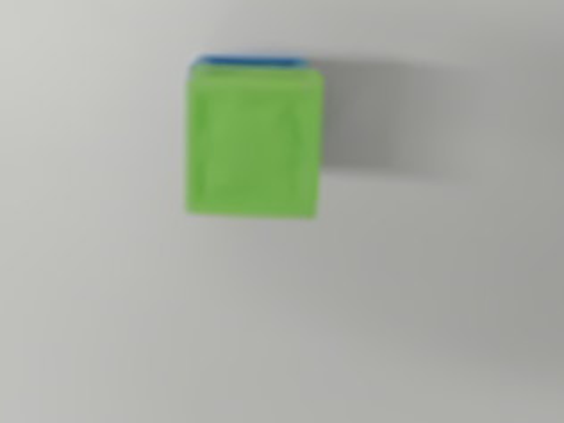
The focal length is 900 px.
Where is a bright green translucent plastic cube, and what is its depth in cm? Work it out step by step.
Position in the image: (252, 116)
Endpoints: (188, 139), (321, 142)
Span in pixels = sqrt((321 - 188)**2 + (142 - 139)**2) = 133 px
Real span ~ 5.2 cm
Distance from the camera = focal length * real span / span in pixels = 900 * 5.2 / 133 = 35.2 cm
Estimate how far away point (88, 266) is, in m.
0.48
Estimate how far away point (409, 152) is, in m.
0.47
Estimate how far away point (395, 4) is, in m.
0.45
